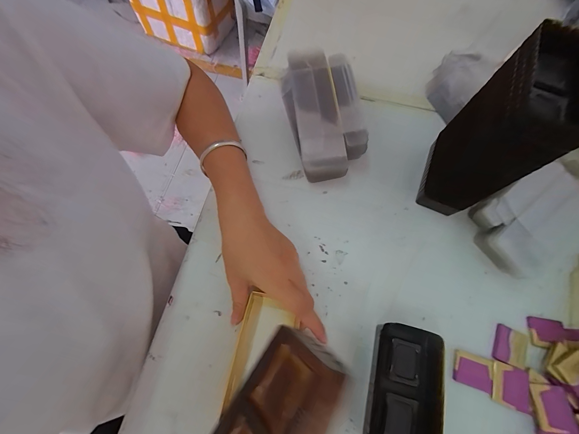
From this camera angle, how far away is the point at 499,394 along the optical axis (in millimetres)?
264

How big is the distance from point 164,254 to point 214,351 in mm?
138

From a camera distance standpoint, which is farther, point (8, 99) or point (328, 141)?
point (328, 141)

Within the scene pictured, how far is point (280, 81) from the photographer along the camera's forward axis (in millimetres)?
418

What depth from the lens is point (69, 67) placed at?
182 millimetres

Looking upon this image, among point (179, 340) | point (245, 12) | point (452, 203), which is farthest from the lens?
point (245, 12)

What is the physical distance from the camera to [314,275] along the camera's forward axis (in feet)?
0.995

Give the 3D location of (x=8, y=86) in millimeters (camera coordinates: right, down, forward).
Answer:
(-173, -81, 155)

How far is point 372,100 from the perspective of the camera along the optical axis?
41.0 centimetres

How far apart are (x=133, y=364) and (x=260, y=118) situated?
1.182ft

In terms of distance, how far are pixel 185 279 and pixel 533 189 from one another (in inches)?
16.77

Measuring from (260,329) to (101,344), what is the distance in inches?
5.84

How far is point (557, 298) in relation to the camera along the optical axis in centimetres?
30.8

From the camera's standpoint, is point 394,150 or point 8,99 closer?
point 8,99

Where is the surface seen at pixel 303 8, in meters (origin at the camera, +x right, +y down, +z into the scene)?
(0.047, -0.697, 0.839)

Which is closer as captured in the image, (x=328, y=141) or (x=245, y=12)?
(x=328, y=141)

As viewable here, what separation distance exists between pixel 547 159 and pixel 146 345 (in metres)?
0.452

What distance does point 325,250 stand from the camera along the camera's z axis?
0.317 m

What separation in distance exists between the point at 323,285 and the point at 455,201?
0.189 meters

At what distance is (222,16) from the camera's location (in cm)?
148.1

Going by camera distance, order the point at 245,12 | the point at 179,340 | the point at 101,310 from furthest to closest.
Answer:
the point at 245,12, the point at 179,340, the point at 101,310

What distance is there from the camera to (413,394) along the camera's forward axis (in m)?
0.241

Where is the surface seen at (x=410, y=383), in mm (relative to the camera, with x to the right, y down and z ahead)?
(118, 163, 246)
